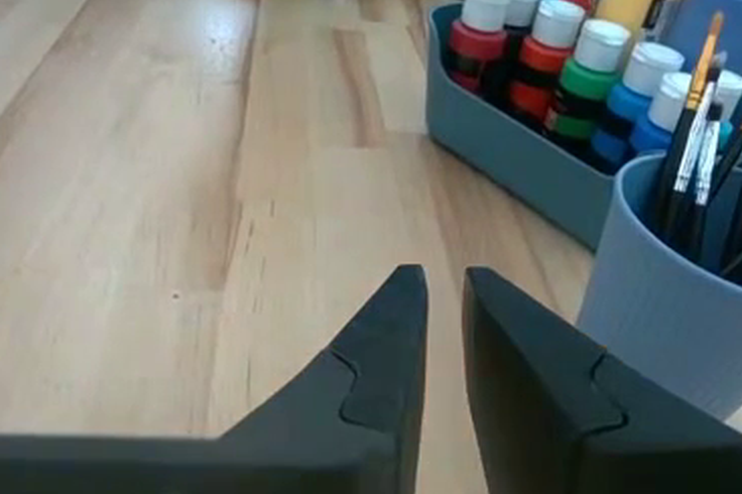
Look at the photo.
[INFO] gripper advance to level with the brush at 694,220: 119 millimeters
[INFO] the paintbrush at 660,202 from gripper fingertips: 155 millimeters
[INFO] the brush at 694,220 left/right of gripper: right
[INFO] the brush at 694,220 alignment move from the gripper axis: right by 96 millimeters; down by 23 millimeters
